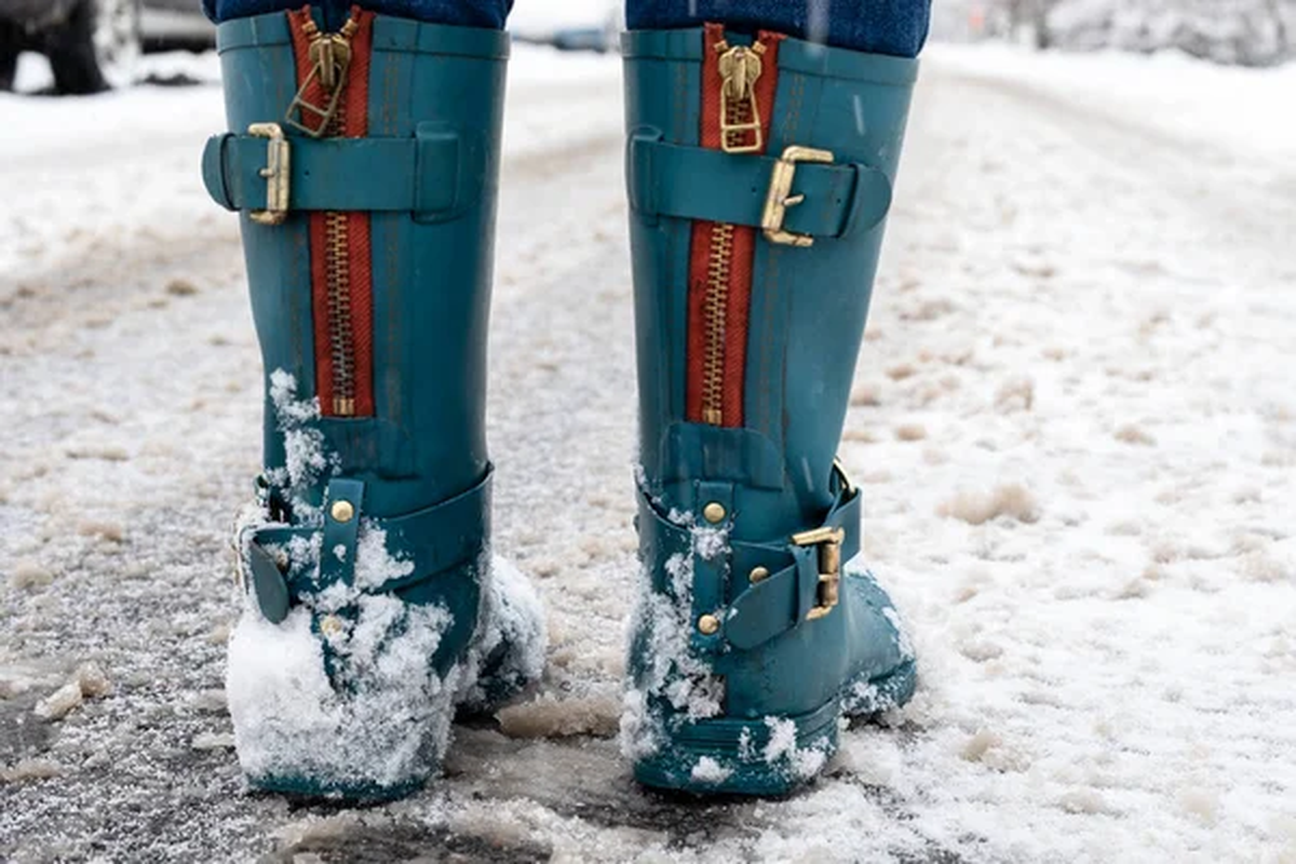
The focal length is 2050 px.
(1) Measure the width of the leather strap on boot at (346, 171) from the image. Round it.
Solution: 3 centimeters
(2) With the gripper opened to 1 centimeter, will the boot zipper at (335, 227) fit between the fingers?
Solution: no
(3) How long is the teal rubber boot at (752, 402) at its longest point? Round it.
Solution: 36 centimeters
